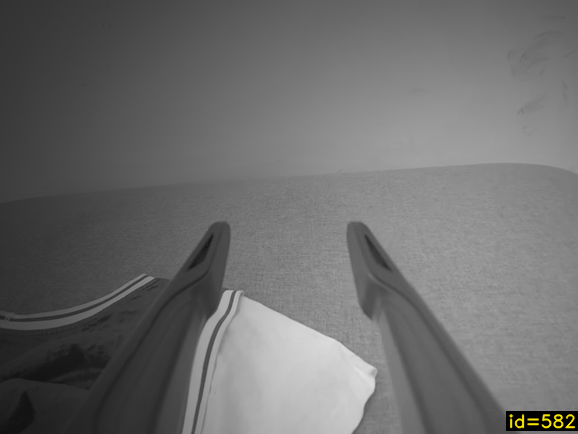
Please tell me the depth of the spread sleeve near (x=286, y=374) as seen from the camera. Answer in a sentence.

I'd estimate 20.5 centimeters.

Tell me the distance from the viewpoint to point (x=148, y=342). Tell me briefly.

Looks like 6.3 centimeters.

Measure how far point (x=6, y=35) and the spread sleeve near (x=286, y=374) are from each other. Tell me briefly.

Estimated: 79.2 centimeters.

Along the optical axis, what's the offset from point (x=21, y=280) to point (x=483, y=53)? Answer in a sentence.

My estimate is 15.7 centimeters.

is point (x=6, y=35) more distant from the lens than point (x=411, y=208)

Yes.

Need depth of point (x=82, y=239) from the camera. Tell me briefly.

Somewhere near 37.5 centimeters.

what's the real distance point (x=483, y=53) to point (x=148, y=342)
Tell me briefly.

Roughly 62.6 centimeters in a straight line.

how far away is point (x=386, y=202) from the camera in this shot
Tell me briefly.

Somewhere near 35.8 centimeters.

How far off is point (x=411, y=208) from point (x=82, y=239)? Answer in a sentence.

It comes to 41.5 centimeters.

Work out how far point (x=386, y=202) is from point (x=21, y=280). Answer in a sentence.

It comes to 43.7 centimeters.

